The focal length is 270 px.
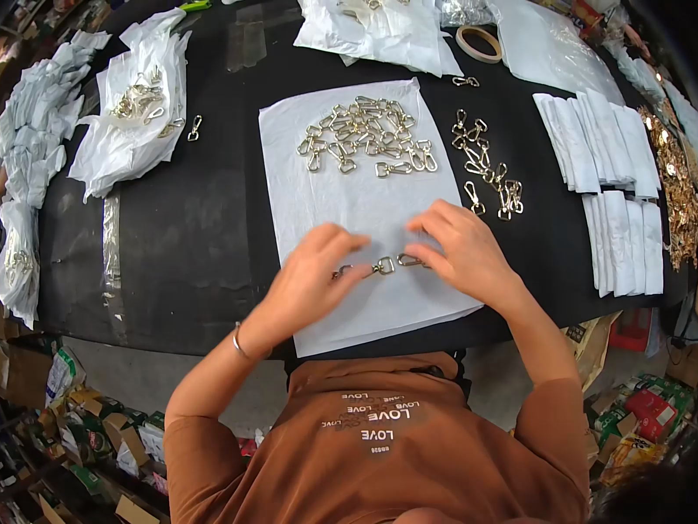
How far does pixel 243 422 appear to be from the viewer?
3.886ft

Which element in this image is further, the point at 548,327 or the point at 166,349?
the point at 166,349

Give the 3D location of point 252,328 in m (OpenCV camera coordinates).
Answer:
(-0.107, 0.075, 0.281)

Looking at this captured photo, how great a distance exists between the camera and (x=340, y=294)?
0.294 m

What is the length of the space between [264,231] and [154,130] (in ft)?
0.928

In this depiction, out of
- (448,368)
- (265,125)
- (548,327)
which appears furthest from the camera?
(448,368)

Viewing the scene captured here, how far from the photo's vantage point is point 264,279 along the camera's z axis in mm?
349

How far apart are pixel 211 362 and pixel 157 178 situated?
0.315 metres

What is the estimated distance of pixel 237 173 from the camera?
35.1 cm

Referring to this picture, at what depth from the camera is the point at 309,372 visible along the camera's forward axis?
429mm

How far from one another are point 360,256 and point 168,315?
1.025 feet

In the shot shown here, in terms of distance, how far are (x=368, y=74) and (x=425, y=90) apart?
3.54 inches

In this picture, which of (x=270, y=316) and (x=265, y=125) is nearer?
(x=270, y=316)

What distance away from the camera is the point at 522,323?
270 millimetres

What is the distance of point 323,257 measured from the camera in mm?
275

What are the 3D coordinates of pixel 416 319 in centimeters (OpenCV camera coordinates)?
(8.8, 7.3, 33.7)

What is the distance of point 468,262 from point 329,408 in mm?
230

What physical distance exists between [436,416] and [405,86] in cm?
43.8

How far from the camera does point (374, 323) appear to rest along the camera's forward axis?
13.31 inches

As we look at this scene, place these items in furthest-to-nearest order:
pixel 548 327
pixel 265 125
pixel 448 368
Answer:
pixel 448 368, pixel 265 125, pixel 548 327

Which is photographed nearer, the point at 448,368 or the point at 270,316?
the point at 270,316

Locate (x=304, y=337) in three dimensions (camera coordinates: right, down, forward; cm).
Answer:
(-5.7, 9.8, 33.9)

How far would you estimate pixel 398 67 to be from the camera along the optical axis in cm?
33.7
